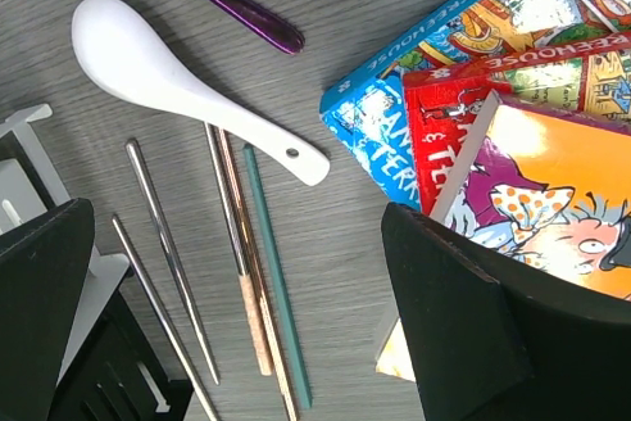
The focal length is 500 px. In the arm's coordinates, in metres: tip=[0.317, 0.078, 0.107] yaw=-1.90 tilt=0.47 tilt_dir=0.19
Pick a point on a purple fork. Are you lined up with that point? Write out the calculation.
Purple fork: pixel (252, 14)
Spot straight below the gripper: (288, 100)
Gap right in the image ~ -0.016 m
Gap up in the image ~ 0.039 m
Image right, in the arm's axes = (cos(yaw), sin(yaw)) = (cos(-1.90), sin(-1.90)) = (-0.323, -0.946)
Image up, in the arm's axes = (-sin(yaw), cos(yaw)) = (0.946, -0.323)
Move = gap right * image right + gap up * image up = -0.016 * (-0.323, -0.946) + 0.039 * (0.946, -0.323) = (0.042, 0.003) m
New position = tip + move = (0.317, 0.078) + (0.042, 0.003) = (0.359, 0.081) m
Distance to move = sqrt(0.042**2 + 0.003**2) = 0.042 m
Lined up (within 0.02 m)? 0.042 >= 0.02, so no
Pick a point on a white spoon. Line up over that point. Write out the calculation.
White spoon: pixel (121, 53)
Spot straight below the gripper: (288, 100)
Gap right in the image ~ -0.070 m
Gap up in the image ~ 0.023 m
Image right, in the arm's axes = (cos(yaw), sin(yaw)) = (cos(-1.90), sin(-1.90)) = (-0.323, -0.946)
Image up, in the arm's axes = (-sin(yaw), cos(yaw)) = (0.946, -0.323)
Move = gap right * image right + gap up * image up = -0.070 * (-0.323, -0.946) + 0.023 * (0.946, -0.323) = (0.044, 0.059) m
New position = tip + move = (0.317, 0.078) + (0.044, 0.059) = (0.361, 0.137) m
Distance to move = sqrt(0.044**2 + 0.059**2) = 0.074 m
Lined up before moving (within 0.02 m)? 0.074 >= 0.02, so no
